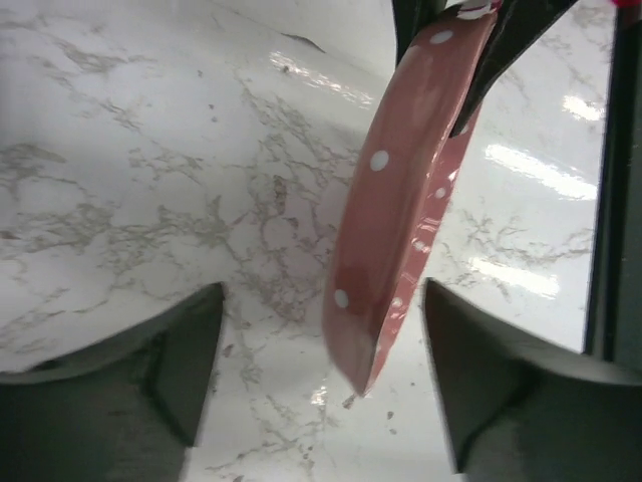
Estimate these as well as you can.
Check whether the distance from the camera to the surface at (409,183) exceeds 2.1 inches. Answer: Yes
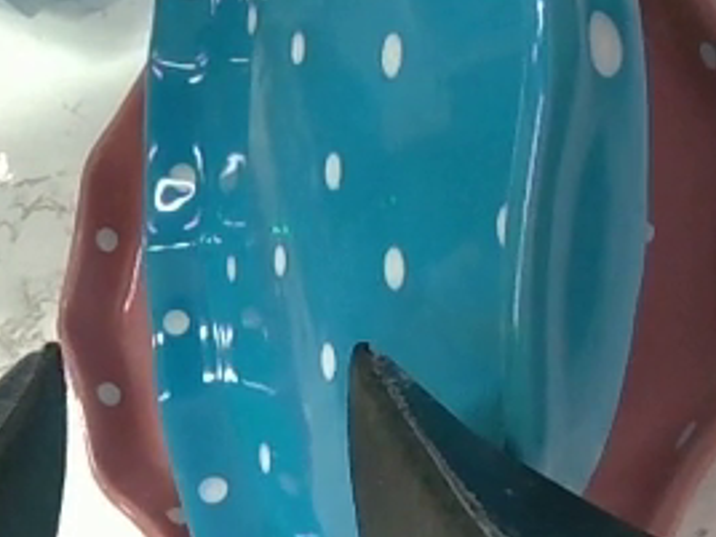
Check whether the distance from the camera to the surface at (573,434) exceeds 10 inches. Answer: No
